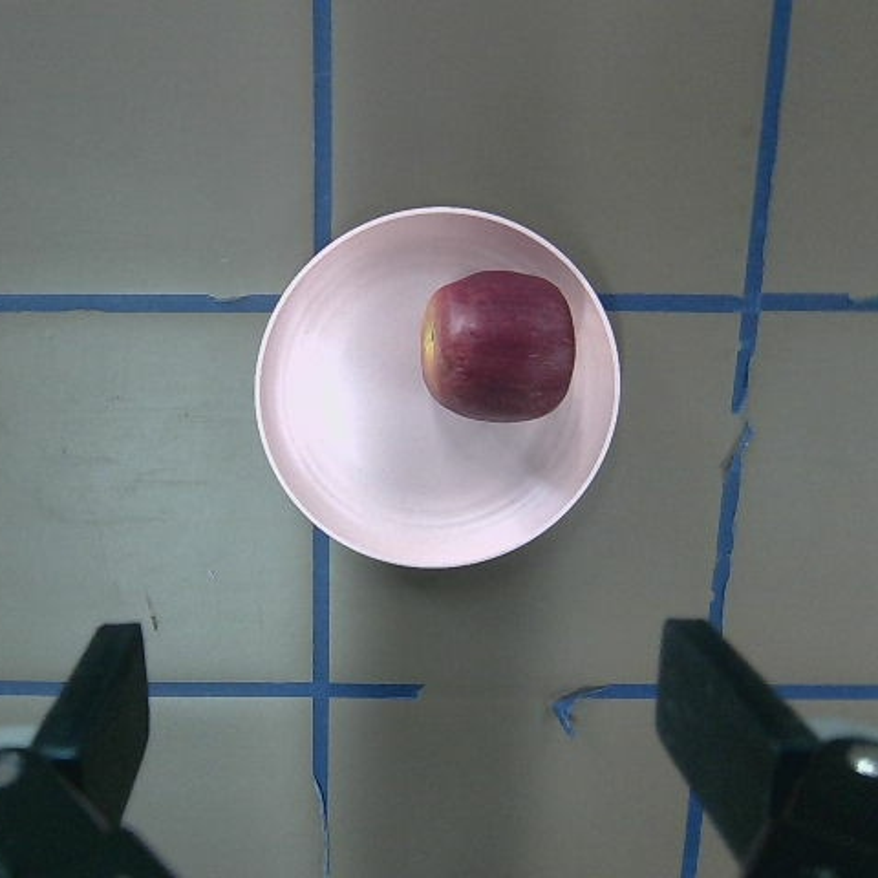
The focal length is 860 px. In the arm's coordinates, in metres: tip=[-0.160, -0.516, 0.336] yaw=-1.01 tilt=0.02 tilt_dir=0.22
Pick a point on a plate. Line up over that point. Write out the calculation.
Plate: pixel (410, 483)
Going straight down, the gripper lands at: (368, 395)
Error right in the picture ≈ 0.023 m
Error up in the picture ≈ -0.051 m
Picture right, in the arm's axes = (cos(yaw), sin(yaw)) = (cos(-1.01), sin(-1.01)) = (0.532, -0.847)
Picture up, in the arm's axes = (-sin(yaw), cos(yaw)) = (0.847, 0.532)
Move = error right * picture right + error up * picture up = 0.023 * (0.532, -0.847) + (-0.051) * (0.847, 0.532) = (-0.031, -0.047) m
Target = tip + move = (-0.160, -0.516) + (-0.031, -0.047) = (-0.191, -0.563) m
Length of the move = sqrt((-0.031)^2 + (-0.047)^2) = 0.056 m
Already lined up (within 0.02 m)? 0.056 >= 0.02, so no
